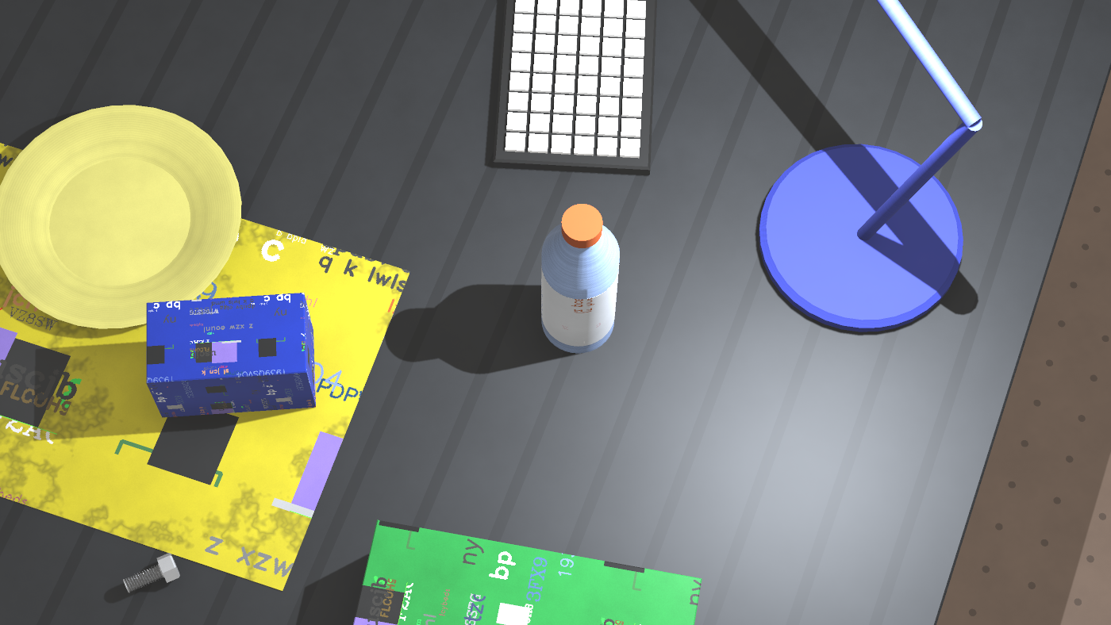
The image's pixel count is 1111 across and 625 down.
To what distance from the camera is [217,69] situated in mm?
1822

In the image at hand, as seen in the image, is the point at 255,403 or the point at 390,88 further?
the point at 390,88

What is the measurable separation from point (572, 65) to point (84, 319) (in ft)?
1.490

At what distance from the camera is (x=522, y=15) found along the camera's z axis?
1.826m

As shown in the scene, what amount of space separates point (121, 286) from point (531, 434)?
35.4cm

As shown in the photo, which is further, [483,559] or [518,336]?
[518,336]

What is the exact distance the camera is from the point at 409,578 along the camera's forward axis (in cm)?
157.9

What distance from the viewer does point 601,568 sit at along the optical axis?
1.583 meters

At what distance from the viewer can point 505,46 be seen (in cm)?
181.7

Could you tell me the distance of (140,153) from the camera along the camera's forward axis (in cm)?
178.3

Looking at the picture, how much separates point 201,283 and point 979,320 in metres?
0.627

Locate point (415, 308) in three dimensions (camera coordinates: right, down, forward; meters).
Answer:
(-0.113, -0.003, 1.737)

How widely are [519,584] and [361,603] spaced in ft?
0.381

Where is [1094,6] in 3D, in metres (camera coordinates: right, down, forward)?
(0.465, -0.264, 1.853)

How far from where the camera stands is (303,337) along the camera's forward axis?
1.643 m

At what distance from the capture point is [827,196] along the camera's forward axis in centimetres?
175.9
